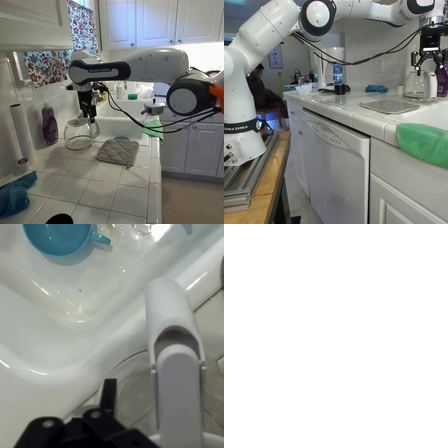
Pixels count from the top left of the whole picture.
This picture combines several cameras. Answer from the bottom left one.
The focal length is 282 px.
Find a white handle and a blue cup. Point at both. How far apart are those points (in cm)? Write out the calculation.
White handle: at (181, 398), depth ≈ 13.5 cm
Blue cup: at (58, 234), depth ≈ 42.3 cm
Gap across the image ≈ 24.2 cm
Depth gap = 42.3 - 13.5 = 28.8 cm
Straight-line distance = √(gap across the image² + depth gap²) = √(24.2² + 28.8²) = 37.6 cm
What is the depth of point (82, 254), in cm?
44.4
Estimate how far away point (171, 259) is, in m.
0.42
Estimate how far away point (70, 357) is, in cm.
32.4
